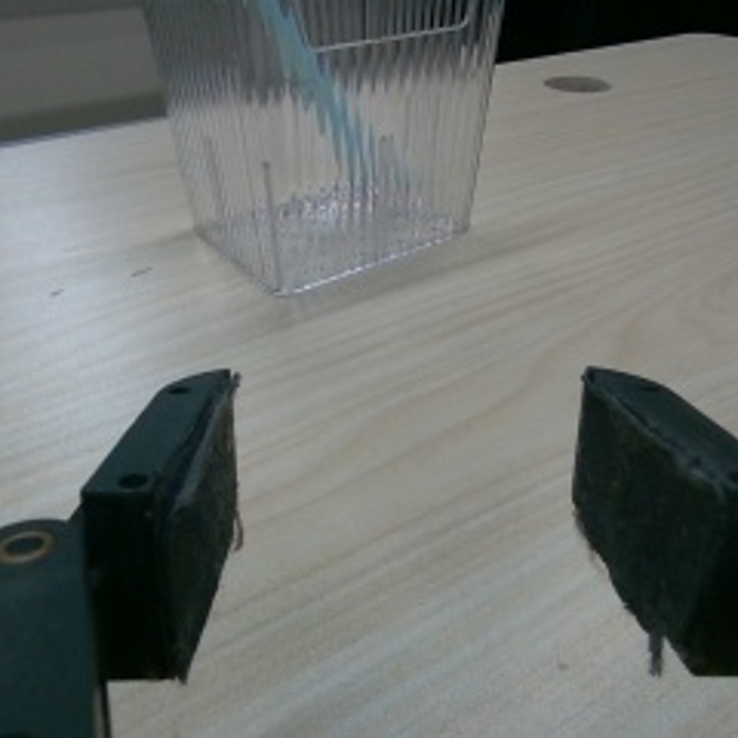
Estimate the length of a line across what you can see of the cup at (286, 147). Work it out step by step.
True size ≈ 12.2 cm
Opposite edges: (176, 147), (481, 147)
Size in the image = 481 − 176 = 305 px
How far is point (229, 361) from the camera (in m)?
0.218
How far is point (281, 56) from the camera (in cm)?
20.1
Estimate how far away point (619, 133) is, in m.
0.406
